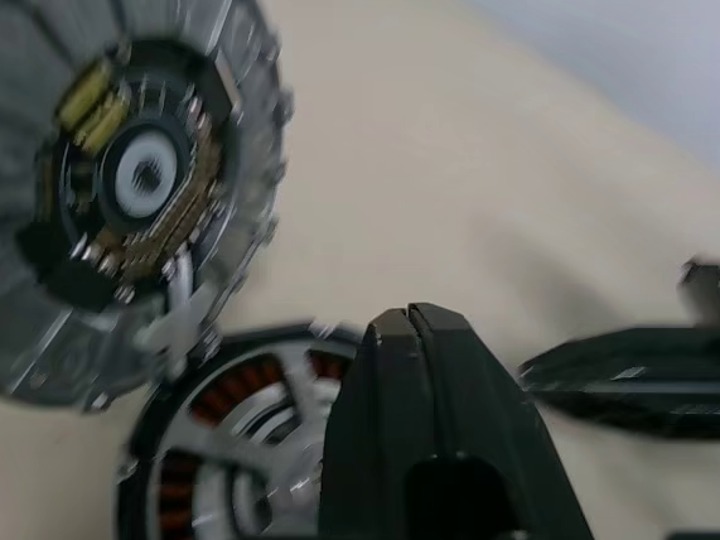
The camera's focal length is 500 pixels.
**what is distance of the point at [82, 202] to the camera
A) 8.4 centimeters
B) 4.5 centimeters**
A) 8.4 centimeters

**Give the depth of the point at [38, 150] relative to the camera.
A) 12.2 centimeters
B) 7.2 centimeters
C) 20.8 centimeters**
B) 7.2 centimeters

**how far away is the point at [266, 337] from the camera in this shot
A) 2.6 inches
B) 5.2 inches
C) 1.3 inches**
B) 5.2 inches

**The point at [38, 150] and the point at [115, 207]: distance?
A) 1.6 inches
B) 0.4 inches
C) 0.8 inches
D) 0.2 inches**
C) 0.8 inches

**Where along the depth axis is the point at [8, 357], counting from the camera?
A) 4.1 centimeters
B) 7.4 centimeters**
B) 7.4 centimeters

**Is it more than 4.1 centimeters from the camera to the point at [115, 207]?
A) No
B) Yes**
B) Yes

